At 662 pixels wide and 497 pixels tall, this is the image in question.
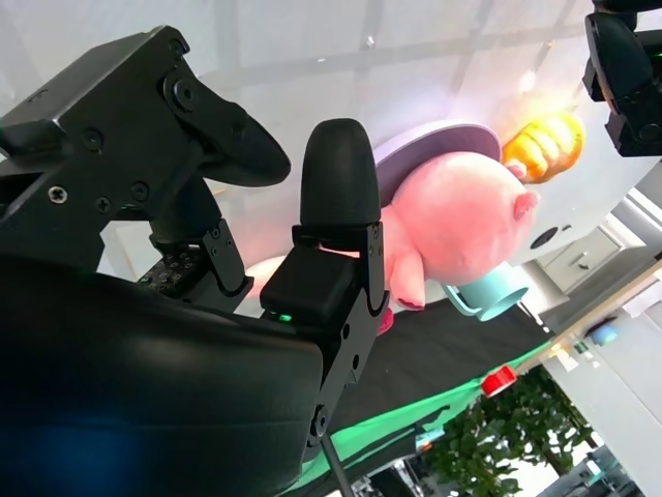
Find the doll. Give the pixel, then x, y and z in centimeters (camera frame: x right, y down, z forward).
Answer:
[455, 223], at (8.8, -2.1, 29.5)

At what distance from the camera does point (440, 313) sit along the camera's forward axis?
107.7 centimetres

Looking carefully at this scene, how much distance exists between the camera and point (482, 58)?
302 mm

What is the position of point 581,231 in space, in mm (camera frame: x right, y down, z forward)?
(494, -40, 806)

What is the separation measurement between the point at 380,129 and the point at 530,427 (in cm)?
438.9

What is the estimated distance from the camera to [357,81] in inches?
10.29

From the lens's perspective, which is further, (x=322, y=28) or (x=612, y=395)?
(x=612, y=395)

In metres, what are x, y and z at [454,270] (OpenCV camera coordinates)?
(0.093, 0.015, 0.316)

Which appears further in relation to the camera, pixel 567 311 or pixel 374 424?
pixel 567 311

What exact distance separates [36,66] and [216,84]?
78 mm

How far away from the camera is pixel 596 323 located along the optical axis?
201.9cm

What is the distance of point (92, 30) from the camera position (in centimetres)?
16.7

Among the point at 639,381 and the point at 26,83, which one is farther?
the point at 639,381

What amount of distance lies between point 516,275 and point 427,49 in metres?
0.347

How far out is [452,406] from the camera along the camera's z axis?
117.9 centimetres

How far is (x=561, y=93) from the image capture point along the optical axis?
0.390m

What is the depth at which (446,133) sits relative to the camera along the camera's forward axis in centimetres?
30.4

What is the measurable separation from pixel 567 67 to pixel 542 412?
4.260m
